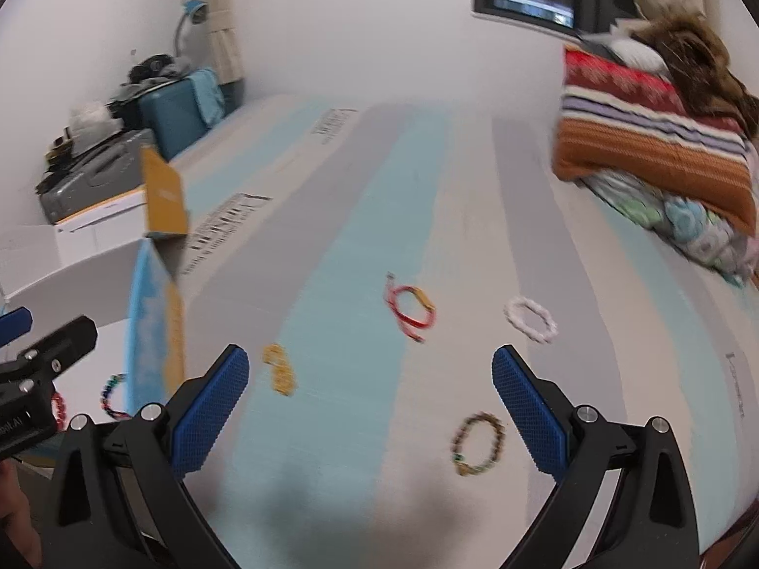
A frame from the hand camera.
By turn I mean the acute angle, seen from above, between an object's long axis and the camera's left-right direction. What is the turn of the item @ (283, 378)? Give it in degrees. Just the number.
62
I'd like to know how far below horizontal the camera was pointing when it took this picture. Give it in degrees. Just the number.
45
